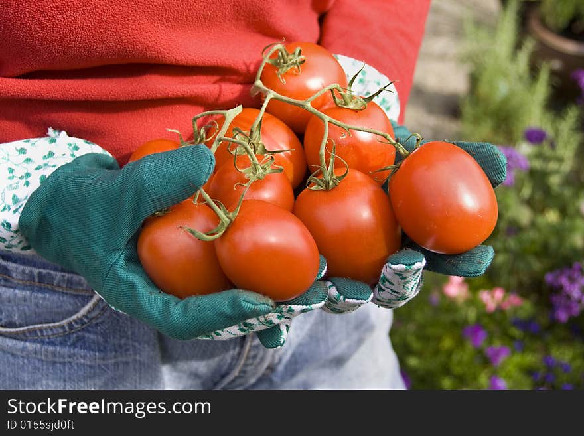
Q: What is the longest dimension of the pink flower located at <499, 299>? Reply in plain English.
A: Estimated 5.4 cm.
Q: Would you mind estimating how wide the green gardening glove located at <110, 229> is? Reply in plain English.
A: Approximately 10.5 cm.
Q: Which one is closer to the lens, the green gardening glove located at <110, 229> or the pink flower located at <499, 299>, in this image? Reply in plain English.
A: Should be the green gardening glove.
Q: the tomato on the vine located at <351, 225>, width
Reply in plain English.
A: About 7.0 cm, judging by the image.
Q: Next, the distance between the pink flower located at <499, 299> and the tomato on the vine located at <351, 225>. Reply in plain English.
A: It's about 62.5 cm.
